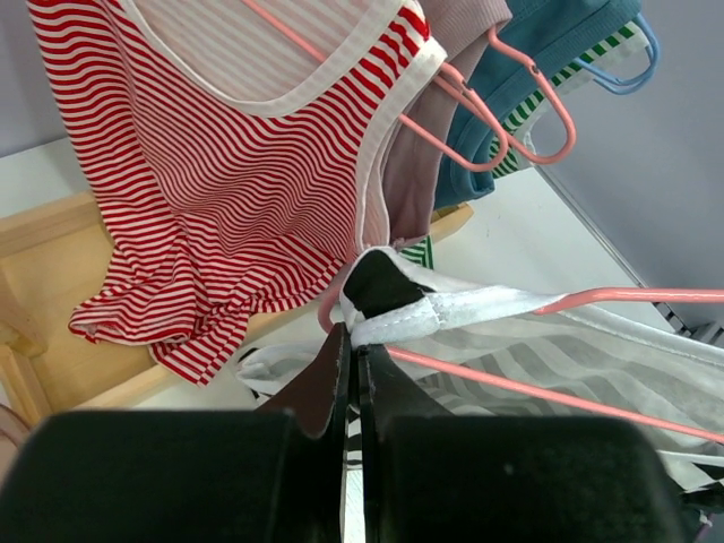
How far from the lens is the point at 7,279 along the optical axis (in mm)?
482

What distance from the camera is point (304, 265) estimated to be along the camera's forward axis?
0.490 meters

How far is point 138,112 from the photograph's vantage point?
390 millimetres

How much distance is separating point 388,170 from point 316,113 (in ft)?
0.241

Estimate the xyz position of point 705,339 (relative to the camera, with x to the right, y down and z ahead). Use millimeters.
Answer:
(555, 104, 709)

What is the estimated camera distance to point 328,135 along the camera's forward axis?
0.974 ft

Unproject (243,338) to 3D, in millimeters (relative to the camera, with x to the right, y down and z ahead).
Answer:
(-133, 70, 488)

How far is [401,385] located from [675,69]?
0.741 meters

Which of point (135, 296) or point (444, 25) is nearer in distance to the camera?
point (444, 25)

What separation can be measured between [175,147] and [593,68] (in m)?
0.345

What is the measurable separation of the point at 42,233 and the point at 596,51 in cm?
57.4

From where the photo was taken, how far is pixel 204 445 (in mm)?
32

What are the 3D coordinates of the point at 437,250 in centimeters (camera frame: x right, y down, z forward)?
(10.7, -3.7, 64.5)

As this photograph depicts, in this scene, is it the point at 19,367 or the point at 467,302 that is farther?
the point at 19,367

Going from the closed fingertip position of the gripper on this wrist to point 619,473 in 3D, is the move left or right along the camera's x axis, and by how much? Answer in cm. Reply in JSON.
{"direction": "right", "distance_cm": 2.0}

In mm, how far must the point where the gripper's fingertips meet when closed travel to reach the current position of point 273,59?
204

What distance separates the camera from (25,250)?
0.498 metres

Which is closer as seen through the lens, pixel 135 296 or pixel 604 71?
pixel 604 71

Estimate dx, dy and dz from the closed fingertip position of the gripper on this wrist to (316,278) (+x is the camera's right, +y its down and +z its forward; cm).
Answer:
(-5.0, -1.6, 33.6)

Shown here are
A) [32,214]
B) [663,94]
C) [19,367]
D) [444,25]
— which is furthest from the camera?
[663,94]

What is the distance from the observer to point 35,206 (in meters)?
0.528

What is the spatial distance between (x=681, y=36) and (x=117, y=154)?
722mm

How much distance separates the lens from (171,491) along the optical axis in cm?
3.0

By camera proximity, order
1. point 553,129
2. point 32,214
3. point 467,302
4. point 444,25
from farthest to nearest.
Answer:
point 553,129
point 32,214
point 444,25
point 467,302

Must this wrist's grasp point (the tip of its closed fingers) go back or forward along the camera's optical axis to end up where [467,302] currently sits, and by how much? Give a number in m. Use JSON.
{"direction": "back", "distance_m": 0.020}

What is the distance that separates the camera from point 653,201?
713 mm

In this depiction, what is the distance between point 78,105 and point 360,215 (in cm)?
28.6
